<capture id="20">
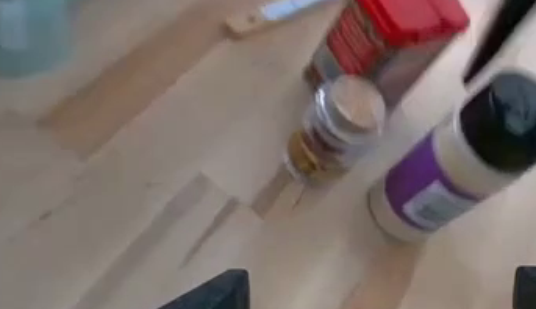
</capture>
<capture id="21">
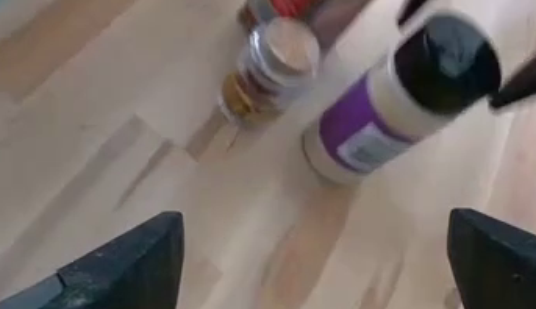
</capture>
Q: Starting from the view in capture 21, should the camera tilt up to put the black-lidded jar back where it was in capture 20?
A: Yes.
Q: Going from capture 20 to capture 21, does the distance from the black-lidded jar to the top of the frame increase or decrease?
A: Decrease.
